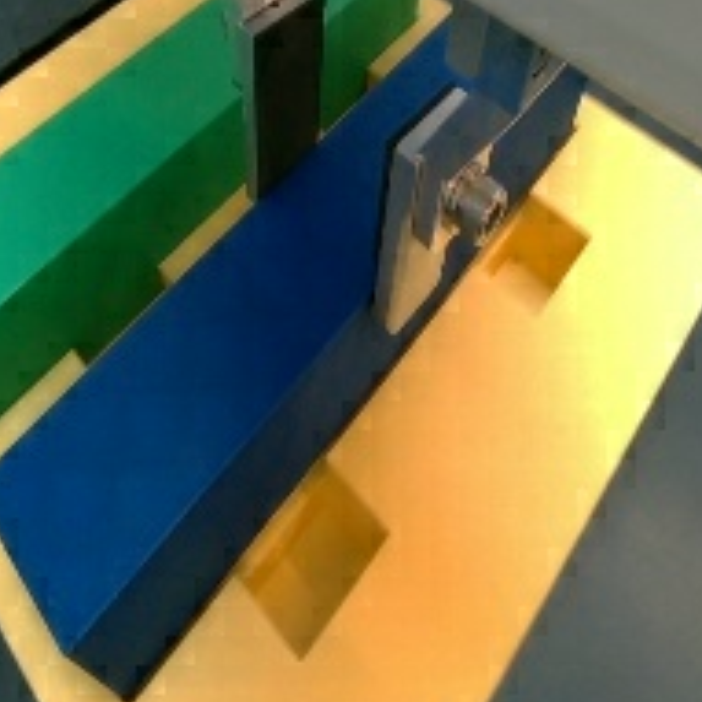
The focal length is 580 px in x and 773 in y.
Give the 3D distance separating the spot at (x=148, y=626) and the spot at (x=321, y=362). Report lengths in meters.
0.056
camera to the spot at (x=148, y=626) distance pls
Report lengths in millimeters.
118
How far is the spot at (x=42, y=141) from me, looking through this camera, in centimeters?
16.3
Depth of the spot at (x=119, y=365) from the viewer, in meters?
0.122
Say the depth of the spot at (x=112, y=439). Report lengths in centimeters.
11.5
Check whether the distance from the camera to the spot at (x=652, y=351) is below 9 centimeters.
No
